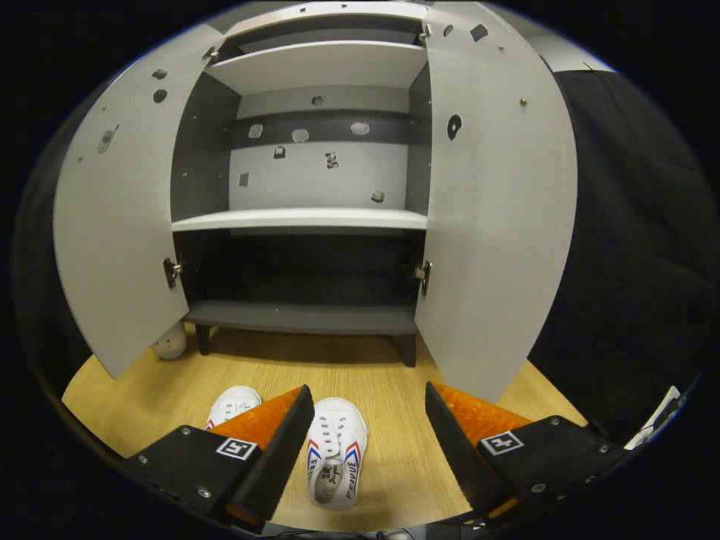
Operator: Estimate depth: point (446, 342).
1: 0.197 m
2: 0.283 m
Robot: 2
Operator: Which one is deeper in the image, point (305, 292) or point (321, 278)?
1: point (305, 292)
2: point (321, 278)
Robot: 2
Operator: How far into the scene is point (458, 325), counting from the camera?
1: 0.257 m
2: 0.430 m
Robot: 1
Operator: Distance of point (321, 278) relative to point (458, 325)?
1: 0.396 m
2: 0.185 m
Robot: 1
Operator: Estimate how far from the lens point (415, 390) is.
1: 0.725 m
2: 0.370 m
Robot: 2
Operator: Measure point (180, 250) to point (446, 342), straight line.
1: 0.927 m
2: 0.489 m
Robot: 2
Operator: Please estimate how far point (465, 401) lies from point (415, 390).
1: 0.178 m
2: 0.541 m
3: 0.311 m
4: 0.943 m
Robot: 3
